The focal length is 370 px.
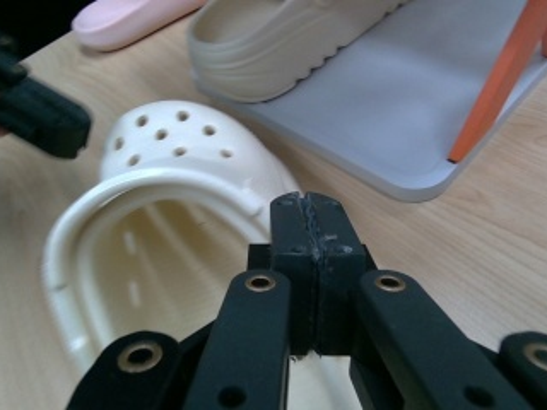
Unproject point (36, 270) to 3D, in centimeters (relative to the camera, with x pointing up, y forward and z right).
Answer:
(-4.5, 25.4, -16.3)

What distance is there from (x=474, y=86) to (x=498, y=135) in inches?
1.49

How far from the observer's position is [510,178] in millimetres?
208

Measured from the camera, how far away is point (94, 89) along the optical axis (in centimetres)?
37.4

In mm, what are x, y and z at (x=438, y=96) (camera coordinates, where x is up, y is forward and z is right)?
(71, 242, 108)

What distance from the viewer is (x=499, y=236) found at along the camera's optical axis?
0.626 feet

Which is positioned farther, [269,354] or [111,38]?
[111,38]

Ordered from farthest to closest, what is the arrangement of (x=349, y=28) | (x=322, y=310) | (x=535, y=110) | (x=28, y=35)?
(x=28, y=35) > (x=349, y=28) > (x=535, y=110) > (x=322, y=310)

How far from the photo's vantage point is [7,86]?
0.604 ft

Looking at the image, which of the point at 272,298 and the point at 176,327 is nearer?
the point at 272,298

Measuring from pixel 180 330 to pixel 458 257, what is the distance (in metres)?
0.153

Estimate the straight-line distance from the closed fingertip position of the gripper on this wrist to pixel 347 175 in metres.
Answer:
0.133

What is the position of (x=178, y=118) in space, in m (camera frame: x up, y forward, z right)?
(0.049, 0.211, -0.054)

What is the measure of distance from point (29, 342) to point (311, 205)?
215 mm

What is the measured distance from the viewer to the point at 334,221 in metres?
0.091

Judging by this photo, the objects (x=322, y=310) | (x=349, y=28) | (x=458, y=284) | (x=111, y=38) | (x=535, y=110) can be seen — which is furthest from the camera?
(x=111, y=38)

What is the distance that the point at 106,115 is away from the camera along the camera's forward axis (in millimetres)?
342

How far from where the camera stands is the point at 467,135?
0.653 feet

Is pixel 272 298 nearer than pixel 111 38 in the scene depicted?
Yes

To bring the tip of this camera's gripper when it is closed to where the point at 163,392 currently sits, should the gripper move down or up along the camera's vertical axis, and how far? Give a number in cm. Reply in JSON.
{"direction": "down", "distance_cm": 1.9}

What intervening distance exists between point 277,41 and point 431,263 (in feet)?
0.565

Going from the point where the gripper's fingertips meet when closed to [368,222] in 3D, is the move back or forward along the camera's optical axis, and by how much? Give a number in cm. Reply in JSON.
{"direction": "forward", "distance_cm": 10.1}

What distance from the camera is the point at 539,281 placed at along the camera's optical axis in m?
0.174

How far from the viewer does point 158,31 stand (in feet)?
1.356

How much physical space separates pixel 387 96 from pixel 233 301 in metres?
0.225

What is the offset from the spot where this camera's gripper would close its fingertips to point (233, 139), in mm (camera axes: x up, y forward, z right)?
(41, 82, -30)

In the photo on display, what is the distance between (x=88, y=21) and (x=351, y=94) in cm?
32.4
